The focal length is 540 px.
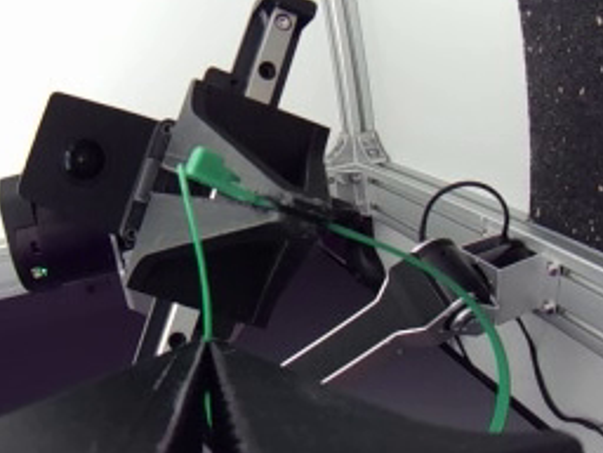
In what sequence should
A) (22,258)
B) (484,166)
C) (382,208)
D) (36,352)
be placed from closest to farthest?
(22,258), (484,166), (382,208), (36,352)

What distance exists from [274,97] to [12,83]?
61.2cm

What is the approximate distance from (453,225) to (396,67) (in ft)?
0.76

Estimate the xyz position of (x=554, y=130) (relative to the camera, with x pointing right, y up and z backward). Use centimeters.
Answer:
(23.3, 8.3, -44.4)

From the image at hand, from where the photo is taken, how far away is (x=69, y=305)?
9.041 feet

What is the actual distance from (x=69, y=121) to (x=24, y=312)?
2897 millimetres

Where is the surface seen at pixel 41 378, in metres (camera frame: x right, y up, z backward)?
(-1.149, -0.701, -2.141)

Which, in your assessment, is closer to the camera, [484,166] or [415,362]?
[484,166]

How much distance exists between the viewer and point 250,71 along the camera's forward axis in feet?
0.61

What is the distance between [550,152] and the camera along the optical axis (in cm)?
45.7

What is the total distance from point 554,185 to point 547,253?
0.205 ft

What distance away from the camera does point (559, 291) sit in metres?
0.45

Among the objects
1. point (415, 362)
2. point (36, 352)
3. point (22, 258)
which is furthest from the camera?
point (36, 352)

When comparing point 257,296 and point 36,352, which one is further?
point 36,352

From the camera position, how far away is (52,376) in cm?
214.6

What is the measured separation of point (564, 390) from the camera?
0.51 meters

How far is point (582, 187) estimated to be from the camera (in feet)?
1.41

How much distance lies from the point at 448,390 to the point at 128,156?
1.87m

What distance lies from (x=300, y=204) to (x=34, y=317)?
9.890 ft

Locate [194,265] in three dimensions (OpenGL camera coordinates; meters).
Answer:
(-0.032, -0.012, -0.156)

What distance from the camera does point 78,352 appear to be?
234.0 centimetres

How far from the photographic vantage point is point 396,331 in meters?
0.41

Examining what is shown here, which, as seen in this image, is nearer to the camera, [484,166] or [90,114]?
[90,114]
